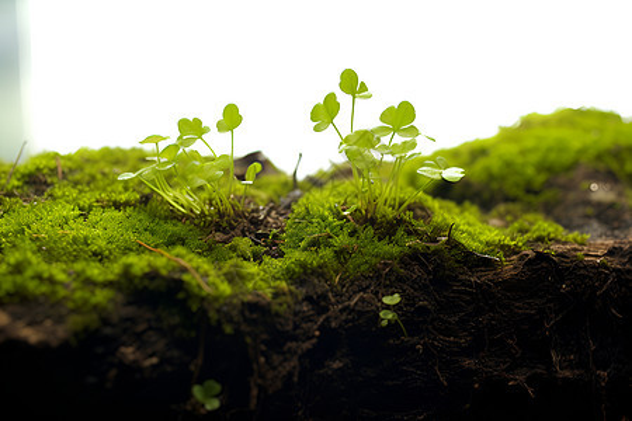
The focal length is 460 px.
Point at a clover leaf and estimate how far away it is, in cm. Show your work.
Pixel: (398, 121)
Edge pixels: (372, 131), (415, 115)
Size in the image = √((415 − 372)² + (131 − 115)²) = 46 px
Real size ≈ 1.5 cm
Distance from the camera = focal length × real size / size in the image = 460 × 1.5 / 46 = 15.0 cm
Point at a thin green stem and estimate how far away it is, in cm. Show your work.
Pixel: (232, 163)
Edge pixels: (229, 197), (232, 131)
Size in the image = √((232 − 229)² + (197 − 131)²) = 66 px
Real size ≈ 2.3 cm
Distance from the camera = focal length × real size / size in the image = 460 × 2.3 / 66 = 16.0 cm
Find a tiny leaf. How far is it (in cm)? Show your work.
Pixel: (325, 112)
Edge pixels: (315, 131), (334, 94)
Size in the image = √((334 − 315)² + (131 − 94)²) = 42 px
Real size ≈ 1.4 cm
Distance from the camera = focal length × real size / size in the image = 460 × 1.4 / 42 = 15.3 cm
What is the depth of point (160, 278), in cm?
11.7
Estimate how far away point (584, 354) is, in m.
0.149
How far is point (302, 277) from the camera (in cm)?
13.7
